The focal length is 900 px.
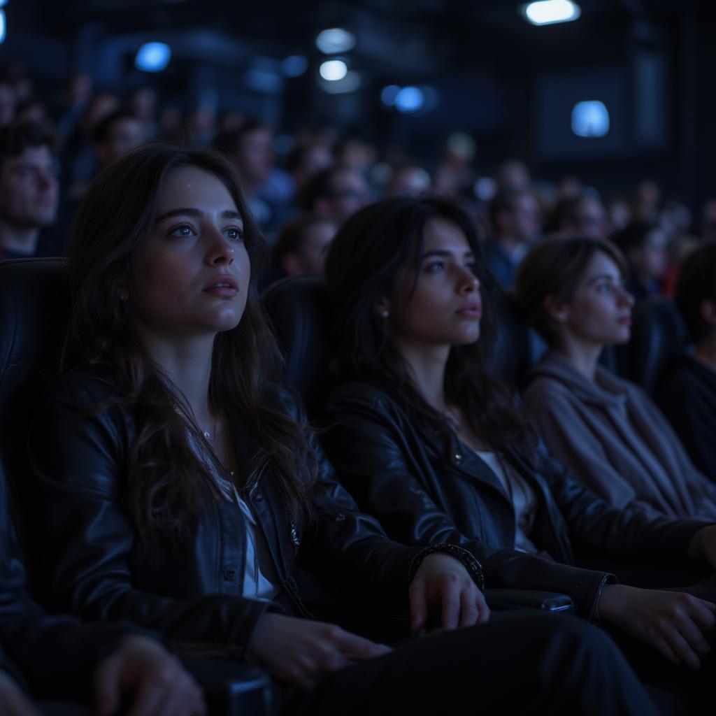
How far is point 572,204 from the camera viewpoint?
5.14 m

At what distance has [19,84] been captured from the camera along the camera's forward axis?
24.2 feet

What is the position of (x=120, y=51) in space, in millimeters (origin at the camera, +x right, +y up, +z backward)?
(-3055, 3946, -11523)

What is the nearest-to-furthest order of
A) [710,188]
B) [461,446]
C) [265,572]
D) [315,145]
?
[265,572]
[461,446]
[315,145]
[710,188]

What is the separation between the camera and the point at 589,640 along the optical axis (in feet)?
3.62

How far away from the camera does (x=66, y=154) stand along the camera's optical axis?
5.89 metres

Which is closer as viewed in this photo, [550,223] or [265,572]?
[265,572]

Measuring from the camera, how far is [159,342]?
156cm

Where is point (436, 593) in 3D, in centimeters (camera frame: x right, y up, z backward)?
(12, -37, -142)

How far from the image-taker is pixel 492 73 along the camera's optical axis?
12.4 metres

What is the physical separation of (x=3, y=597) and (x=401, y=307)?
112 centimetres

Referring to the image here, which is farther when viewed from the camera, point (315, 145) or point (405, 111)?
point (405, 111)

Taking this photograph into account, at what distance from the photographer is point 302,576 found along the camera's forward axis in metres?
1.65

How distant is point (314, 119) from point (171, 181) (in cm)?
1094

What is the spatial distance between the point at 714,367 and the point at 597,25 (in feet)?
30.8

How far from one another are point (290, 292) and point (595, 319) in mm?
945

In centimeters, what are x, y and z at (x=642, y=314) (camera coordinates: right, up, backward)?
(91, 14, -286)

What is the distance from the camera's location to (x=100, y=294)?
1.50 meters

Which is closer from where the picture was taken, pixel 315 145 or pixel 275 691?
pixel 275 691

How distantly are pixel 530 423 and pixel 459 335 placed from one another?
307 millimetres

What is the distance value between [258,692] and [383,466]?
31.6 inches

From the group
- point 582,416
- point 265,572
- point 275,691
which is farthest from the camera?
point 582,416

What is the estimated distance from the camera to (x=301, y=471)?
1.58m
